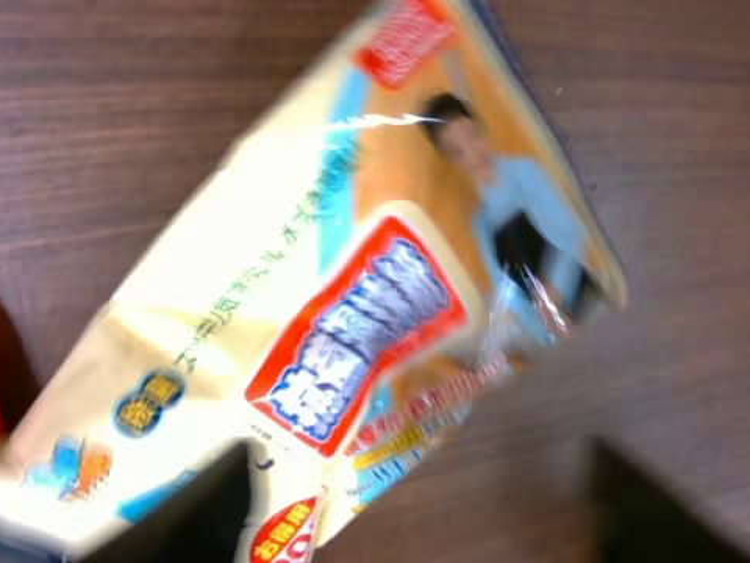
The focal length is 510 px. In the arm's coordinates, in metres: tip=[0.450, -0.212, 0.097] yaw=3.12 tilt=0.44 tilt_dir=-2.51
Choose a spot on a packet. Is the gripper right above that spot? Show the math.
Packet: pixel (382, 257)
Where the gripper would land: (340, 345)
Gap right in the picture ≈ 0.012 m
Gap up in the picture ≈ 0.028 m
Picture right, in the arm's axes = (cos(yaw), sin(yaw)) = (cos(3.12), sin(3.12)) = (-1.000, 0.022)
Picture up, in the arm's axes = (-sin(yaw), cos(yaw)) = (-0.022, -1.000)
Move = gap right * picture right + gap up * picture up = 0.012 * (-1.000, 0.022) + 0.028 * (-0.022, -1.000) = (-0.013, -0.028) m
Goal = tip + move = (0.450, -0.212) + (-0.013, -0.028) = (0.437, -0.240) m
Length of the move = sqrt((-0.013)^2 + (-0.028)^2) = 0.031 m
Lined up (within 0.02 m)? 0.031 >= 0.02, so no
